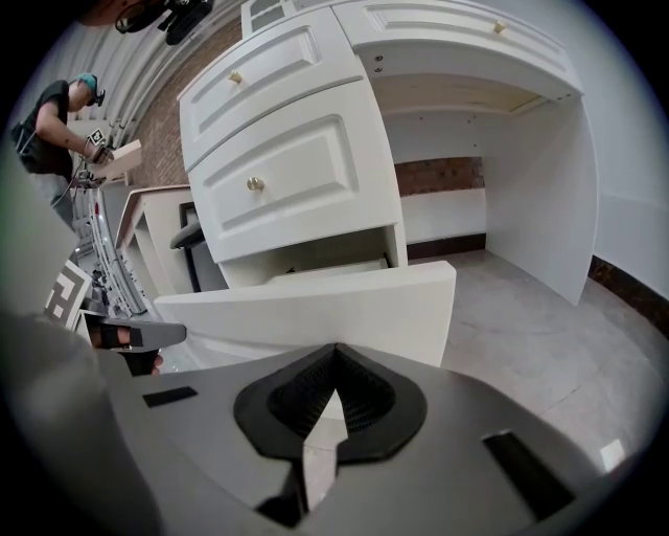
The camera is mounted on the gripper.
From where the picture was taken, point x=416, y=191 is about 71 cm away.
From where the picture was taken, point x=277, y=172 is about 21 cm away.
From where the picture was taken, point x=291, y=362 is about 8 cm away.
